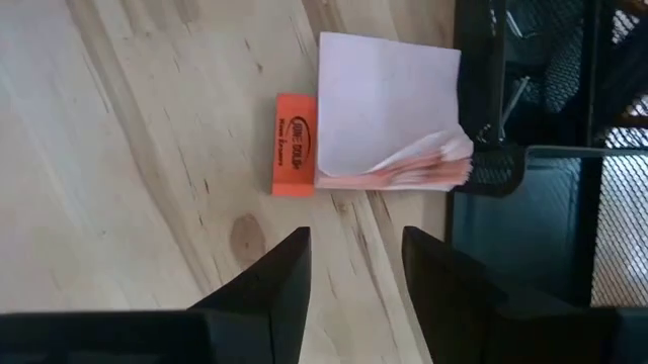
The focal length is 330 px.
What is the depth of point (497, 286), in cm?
6.5
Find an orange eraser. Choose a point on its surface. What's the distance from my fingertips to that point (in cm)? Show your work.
Where the fingertips would meet: pixel (362, 238), depth ~ 10.9 cm
Orange eraser: pixel (294, 144), depth ~ 15.3 cm
Forward = object depth - fingertip depth = 15.3 - 10.9 = 4.4 cm
Right of the fingertips ~ -2.7 cm
Down from the fingertips ~ -3.6 cm
Straight-line distance = sqrt(forward**2 + right**2 + down**2) = sqrt(4.4**2 + (-2.7)**2 + (-3.6)**2) = 6.3 cm
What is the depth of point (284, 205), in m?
0.154
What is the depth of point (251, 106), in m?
0.147
